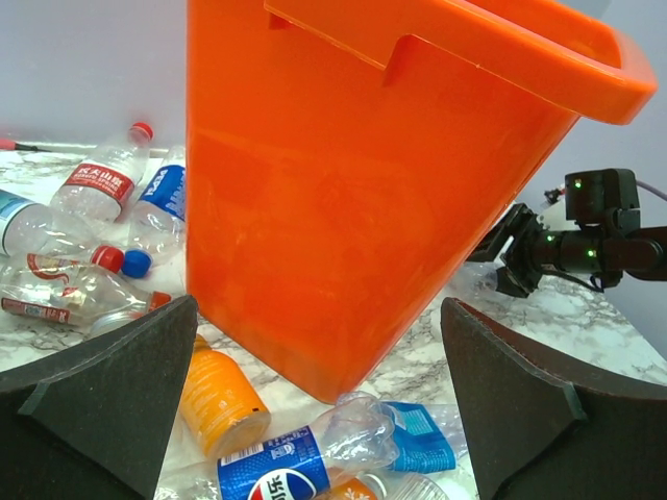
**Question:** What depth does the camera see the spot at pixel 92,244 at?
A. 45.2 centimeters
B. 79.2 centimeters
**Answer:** A. 45.2 centimeters

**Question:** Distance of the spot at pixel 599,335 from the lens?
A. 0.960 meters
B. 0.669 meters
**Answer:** B. 0.669 meters

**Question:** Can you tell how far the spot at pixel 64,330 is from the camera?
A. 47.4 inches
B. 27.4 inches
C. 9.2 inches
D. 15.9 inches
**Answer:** D. 15.9 inches

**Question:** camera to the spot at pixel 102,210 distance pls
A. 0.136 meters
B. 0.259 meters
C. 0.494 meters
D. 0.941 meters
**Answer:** C. 0.494 meters

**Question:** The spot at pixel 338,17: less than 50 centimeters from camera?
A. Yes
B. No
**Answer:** A. Yes

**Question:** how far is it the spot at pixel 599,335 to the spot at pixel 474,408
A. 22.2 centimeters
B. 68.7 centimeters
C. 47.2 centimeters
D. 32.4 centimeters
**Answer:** B. 68.7 centimeters

